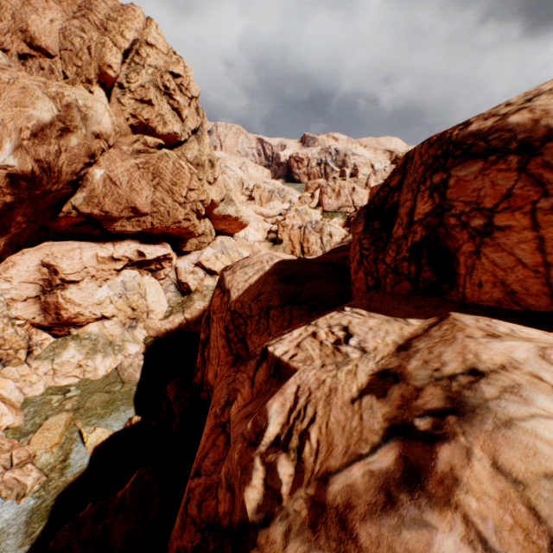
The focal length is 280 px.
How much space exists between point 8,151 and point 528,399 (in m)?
27.5

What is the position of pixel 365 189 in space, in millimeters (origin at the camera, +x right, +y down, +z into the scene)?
(18798, -18432, 58688)

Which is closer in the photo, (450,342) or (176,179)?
(450,342)

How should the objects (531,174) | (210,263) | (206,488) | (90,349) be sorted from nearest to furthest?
(531,174), (206,488), (90,349), (210,263)

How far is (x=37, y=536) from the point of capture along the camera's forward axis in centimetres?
1405

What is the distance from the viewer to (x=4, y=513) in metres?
15.7

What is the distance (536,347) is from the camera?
4.85 meters

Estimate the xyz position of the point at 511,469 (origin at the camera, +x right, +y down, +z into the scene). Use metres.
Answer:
(2.75, 2.26, 3.24)

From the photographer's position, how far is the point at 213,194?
120 feet

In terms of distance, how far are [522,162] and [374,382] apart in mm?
6597

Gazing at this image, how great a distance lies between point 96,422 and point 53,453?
2.92 m

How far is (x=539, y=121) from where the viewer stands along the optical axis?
267 inches

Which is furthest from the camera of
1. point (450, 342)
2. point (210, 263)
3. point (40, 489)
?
point (210, 263)

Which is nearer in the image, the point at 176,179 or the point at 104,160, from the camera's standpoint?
the point at 104,160

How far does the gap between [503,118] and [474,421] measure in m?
8.17

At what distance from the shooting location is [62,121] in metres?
22.1

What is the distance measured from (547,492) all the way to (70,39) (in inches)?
1573

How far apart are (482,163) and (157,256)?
105ft

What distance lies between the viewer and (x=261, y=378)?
7.98 metres

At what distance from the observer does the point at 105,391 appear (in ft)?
80.7

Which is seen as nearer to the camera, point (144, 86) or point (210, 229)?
point (144, 86)

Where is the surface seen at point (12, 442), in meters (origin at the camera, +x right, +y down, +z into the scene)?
(-17.68, 11.14, 18.52)

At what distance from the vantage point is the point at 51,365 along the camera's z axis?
25.3m
